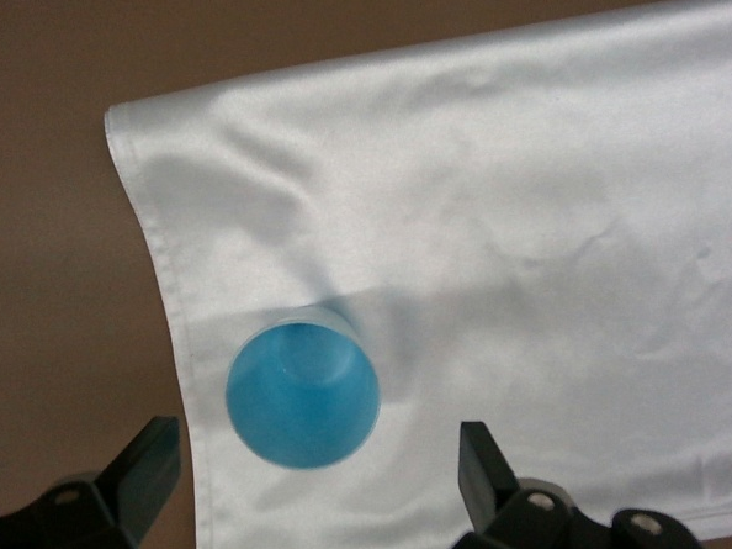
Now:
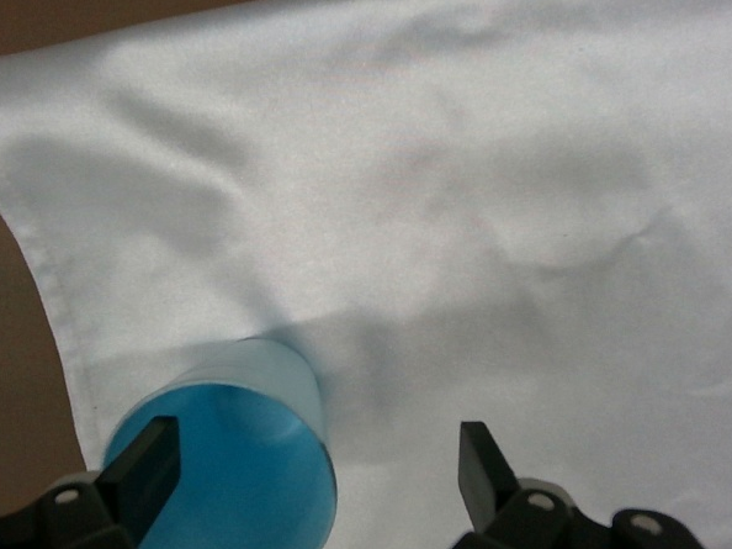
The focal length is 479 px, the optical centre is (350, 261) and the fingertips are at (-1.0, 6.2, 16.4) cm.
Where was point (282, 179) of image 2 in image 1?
[336, 189]
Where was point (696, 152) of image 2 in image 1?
[643, 176]
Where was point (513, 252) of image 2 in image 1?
[504, 247]
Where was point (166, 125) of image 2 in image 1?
[257, 148]
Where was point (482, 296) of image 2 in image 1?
[481, 279]
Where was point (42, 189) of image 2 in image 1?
[166, 193]
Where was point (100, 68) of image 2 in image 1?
[213, 108]
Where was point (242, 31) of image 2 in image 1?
[312, 82]
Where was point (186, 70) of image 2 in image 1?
[272, 110]
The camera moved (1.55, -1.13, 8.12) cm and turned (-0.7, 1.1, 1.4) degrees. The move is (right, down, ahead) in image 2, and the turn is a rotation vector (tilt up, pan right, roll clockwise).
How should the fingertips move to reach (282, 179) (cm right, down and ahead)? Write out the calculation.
Same point in image 1: (336, 189)
Lens distortion: small
Without the rotation = (336, 189) rotated by (0.7, -1.1, -1.4) degrees = (325, 183)
Shift in x = 325 − 282 = 43 px
Pixels from centre = 325 − 350 = -25 px
Depth = (focal length × move right − pixels from centre × move ahead) ÷ shift = (479 × 1.55 − (-25) × 8.12) ÷ 43 = (742.45 − (-203)) ÷ 43 = 945.45 ÷ 43 = 22.0 cm
Right of the camera = (x − centre x) × depth ÷ focal length = (282 − 350) × 22.0 ÷ 479 = -3.1 cm
Down from the camera = (y − centre y) × depth ÷ focal length = (179 − 261) × 22.0 ÷ 479 = -3.8 cm
From the fingertips = (right, down, depth) − fingertips = (-3.1, -3.8, 22.0) − (-1.0, 6.2, 16.4) = (-2.1, -10.0, 5.6) cm
If I closed now, would that point be between the fingertips? no
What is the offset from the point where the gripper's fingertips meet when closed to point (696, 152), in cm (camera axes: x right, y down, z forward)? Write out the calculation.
Same point in image 1: (643, 176)
Lens distortion: small
Without the rotation = (643, 176) rotated by (0.7, -1.1, -1.4) degrees = (629, 164)
Shift in x = 629 − 696 = -67 px
Pixels from centre = 629 − 350 = 279 px
Depth = (focal length × move right − pixels from centre × move ahead) ÷ shift = (479 × 1.55 − 279 × 8.12) ÷ (-67) = (742.45 − 2265.48) ÷ (-67) = -1523.03 ÷ (-67) = 22.7 cm
Right of the camera ≈ 16.6 cm
Down from the camera ≈ -5.3 cm
From the fingertips = (right, down, depth) − fingertips = (16.6, -5.3, 22.7) − (-1.0, 6.2, 16.4) = (17.6, -11.5, 6.3) cm
If I closed now, would that point be between the fingertips? no
